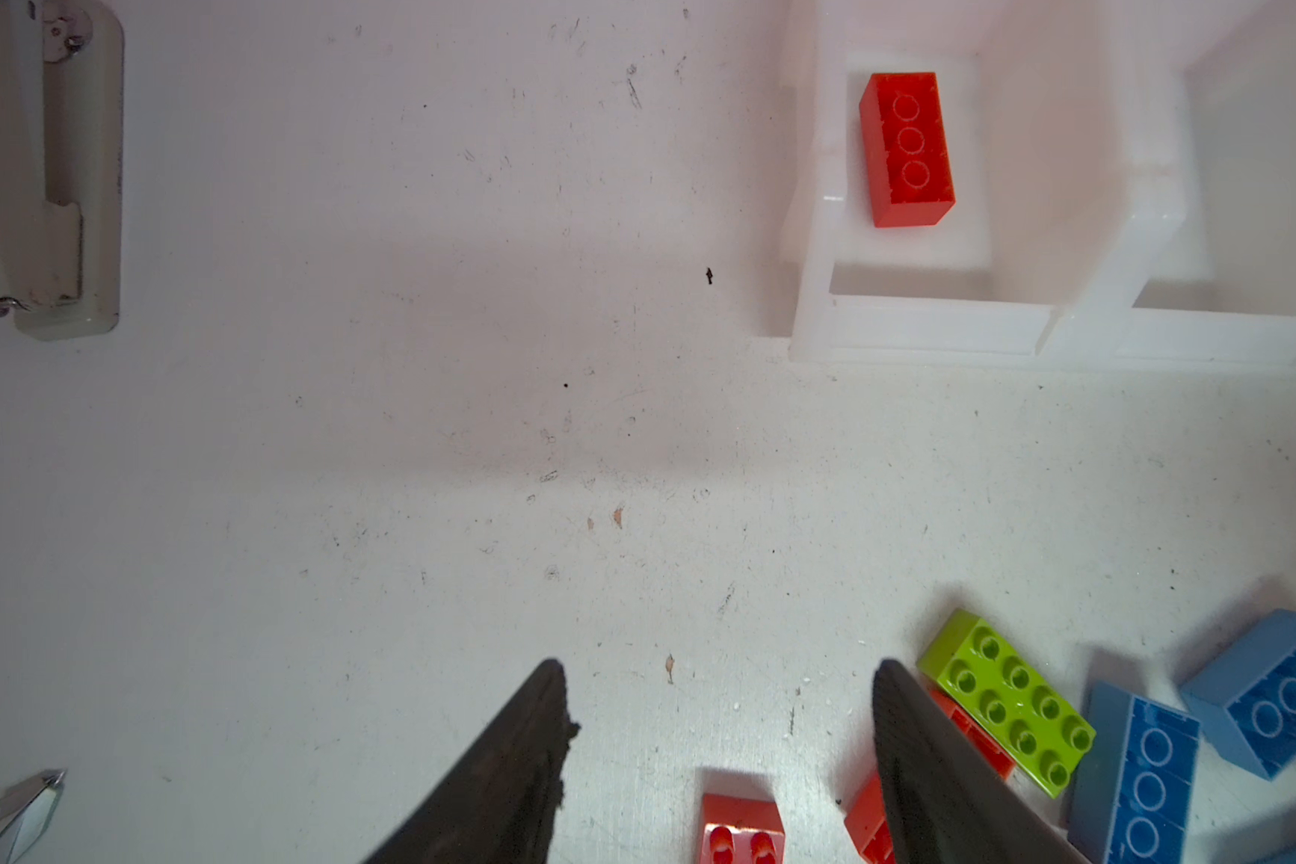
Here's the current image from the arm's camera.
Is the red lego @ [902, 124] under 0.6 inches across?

No

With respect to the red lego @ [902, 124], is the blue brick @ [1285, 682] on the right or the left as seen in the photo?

Right

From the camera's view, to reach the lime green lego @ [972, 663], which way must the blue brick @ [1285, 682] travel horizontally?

Left

